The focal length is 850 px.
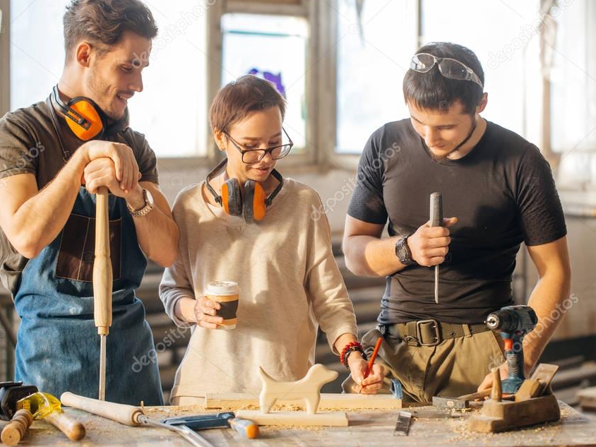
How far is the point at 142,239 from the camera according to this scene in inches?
90.3

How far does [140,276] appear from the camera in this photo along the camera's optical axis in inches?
95.4

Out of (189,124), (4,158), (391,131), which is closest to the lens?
(4,158)

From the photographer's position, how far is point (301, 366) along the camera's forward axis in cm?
242

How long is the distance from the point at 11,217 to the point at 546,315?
4.96ft

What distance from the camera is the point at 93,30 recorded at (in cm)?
221

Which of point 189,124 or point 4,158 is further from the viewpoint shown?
point 189,124

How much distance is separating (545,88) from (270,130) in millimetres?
4601

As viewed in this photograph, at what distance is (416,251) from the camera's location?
7.73ft

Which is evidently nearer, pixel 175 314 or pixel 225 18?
pixel 175 314

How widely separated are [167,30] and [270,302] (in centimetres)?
272

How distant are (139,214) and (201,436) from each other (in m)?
0.63

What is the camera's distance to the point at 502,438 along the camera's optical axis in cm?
196

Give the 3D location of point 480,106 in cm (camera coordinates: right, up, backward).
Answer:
(53, 34, -245)

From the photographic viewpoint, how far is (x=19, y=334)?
2.34 meters

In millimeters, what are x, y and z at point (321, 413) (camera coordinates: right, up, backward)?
(59, -473, -2113)

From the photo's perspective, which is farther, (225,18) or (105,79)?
(225,18)

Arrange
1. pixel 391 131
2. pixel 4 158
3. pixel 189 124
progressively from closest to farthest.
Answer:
1. pixel 4 158
2. pixel 391 131
3. pixel 189 124

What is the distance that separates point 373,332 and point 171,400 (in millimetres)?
634

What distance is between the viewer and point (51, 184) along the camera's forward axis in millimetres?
2118

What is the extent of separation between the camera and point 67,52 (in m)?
2.28

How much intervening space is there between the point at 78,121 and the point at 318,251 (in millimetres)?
748

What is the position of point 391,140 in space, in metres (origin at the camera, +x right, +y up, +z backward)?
(0.29, 0.26, -2.61)
